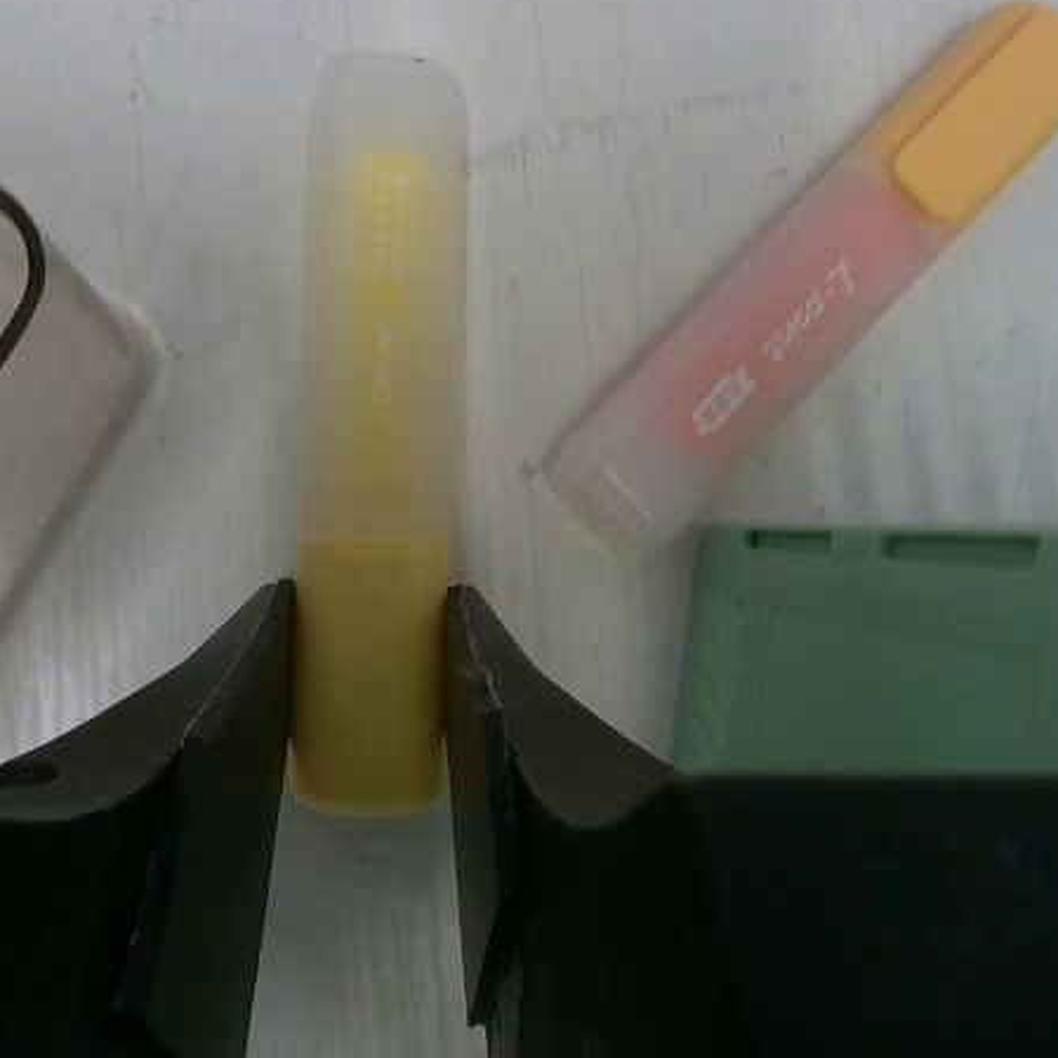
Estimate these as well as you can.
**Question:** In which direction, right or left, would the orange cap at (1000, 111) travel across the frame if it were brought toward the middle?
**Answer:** left

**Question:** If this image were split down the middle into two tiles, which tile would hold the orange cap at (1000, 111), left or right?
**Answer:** right

